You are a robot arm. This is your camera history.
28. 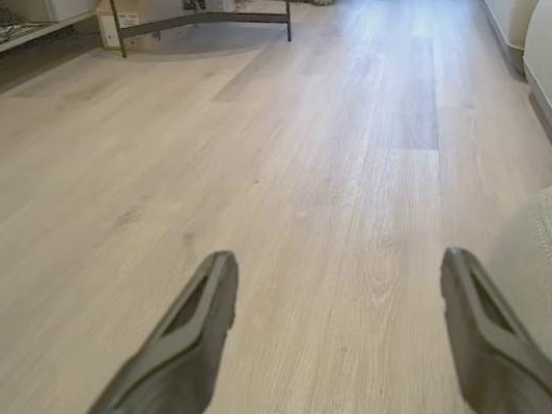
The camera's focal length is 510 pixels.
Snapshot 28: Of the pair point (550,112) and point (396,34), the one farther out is point (396,34).
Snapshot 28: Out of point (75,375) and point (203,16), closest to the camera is point (75,375).
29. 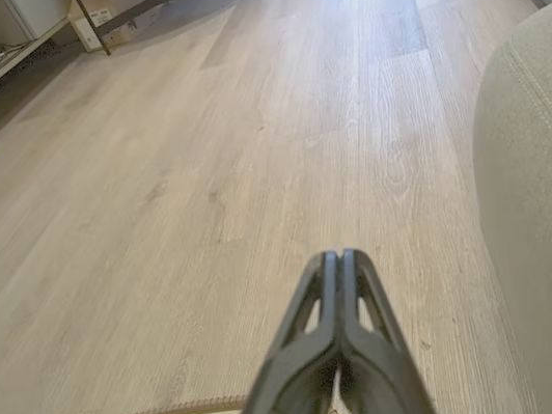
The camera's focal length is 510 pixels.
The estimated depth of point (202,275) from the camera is 0.91 m.
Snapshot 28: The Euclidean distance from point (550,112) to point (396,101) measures 0.49 m.
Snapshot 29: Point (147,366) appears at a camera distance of 0.79 m.
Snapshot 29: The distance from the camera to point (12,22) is 2.11 m.
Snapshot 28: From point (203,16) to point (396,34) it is 0.90 m.
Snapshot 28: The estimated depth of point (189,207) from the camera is 1.16 m.
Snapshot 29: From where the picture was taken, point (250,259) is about 0.89 m away.
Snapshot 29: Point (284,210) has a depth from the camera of 0.96 m.
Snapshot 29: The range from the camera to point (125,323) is 0.89 m.
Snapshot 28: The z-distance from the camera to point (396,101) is 1.59 m.
